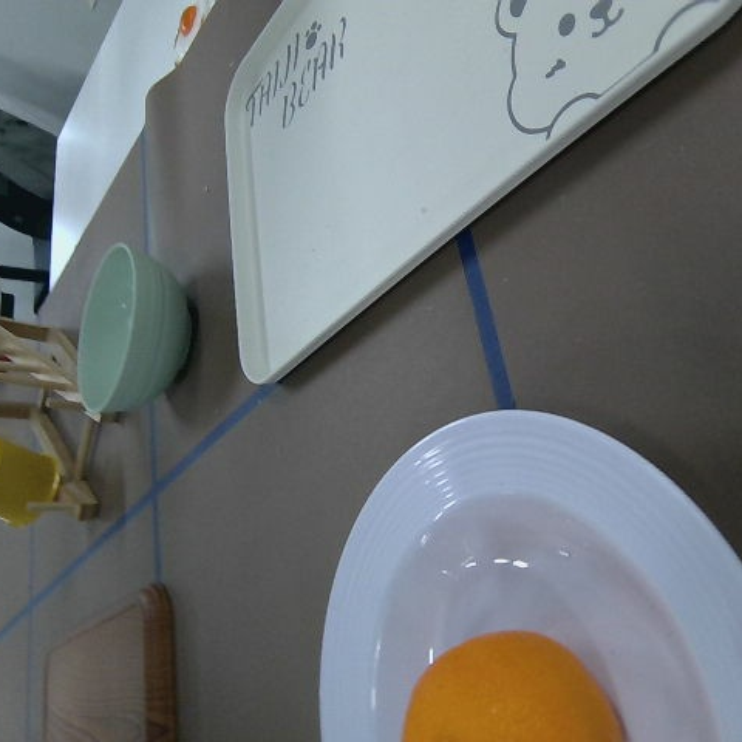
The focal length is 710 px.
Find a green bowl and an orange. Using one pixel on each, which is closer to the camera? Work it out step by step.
Green bowl: pixel (135, 339), depth ≈ 52.1 cm
Orange: pixel (509, 687), depth ≈ 22.4 cm
Depths: 22.4 < 52.1
Closer: orange
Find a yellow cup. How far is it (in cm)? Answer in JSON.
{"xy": [17, 475], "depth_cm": 67.6}
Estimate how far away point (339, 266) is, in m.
0.422
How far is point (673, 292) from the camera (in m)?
0.256
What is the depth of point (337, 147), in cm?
44.5
